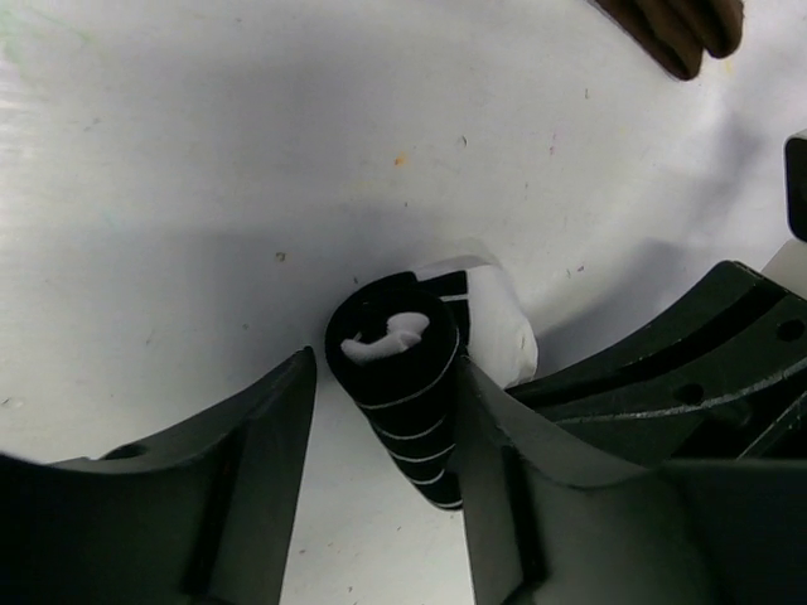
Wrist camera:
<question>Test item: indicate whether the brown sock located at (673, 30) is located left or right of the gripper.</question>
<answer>Right</answer>
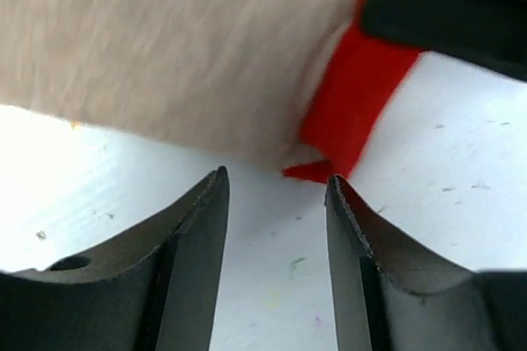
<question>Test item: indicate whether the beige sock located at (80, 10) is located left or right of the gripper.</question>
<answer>Left</answer>
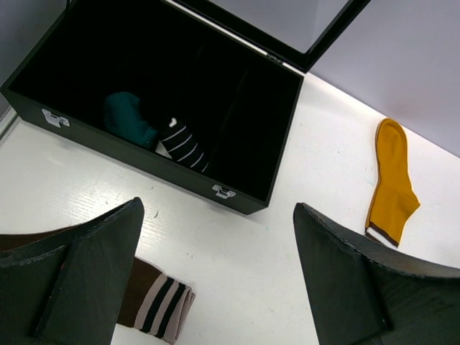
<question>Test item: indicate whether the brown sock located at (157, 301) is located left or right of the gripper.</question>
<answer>Left</answer>
